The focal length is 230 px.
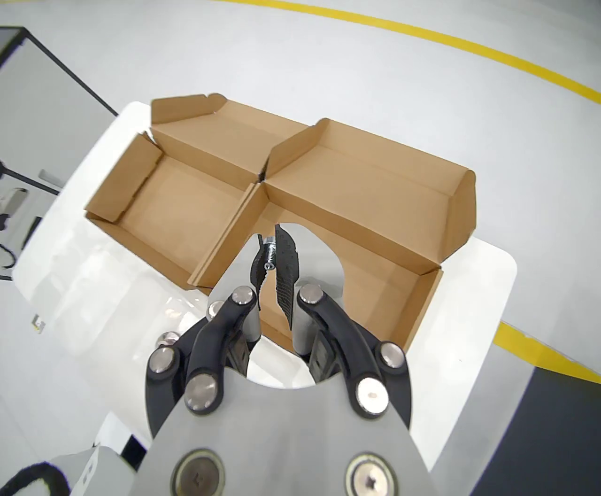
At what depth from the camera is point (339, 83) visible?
1.340 meters

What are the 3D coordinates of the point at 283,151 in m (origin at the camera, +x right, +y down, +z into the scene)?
(-0.008, -0.166, 0.411)

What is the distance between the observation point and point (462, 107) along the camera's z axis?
45.32 inches

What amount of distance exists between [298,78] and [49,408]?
7.995 feet

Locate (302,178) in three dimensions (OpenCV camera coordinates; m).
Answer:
(0.026, -0.116, 0.409)

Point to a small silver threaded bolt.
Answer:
[269,256]

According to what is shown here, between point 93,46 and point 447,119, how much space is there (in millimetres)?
3140

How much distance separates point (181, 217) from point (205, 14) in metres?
2.313

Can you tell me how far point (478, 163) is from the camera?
1.073 metres

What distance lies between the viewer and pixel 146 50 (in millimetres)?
1804

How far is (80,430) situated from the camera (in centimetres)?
107.1

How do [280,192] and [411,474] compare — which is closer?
[411,474]

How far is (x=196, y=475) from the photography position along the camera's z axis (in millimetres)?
45

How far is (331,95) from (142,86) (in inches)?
58.35

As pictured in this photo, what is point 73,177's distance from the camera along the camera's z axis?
0.581m

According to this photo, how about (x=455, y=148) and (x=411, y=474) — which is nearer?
(x=411, y=474)

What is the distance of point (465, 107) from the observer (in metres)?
1.147

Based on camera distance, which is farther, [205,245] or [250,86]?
[250,86]
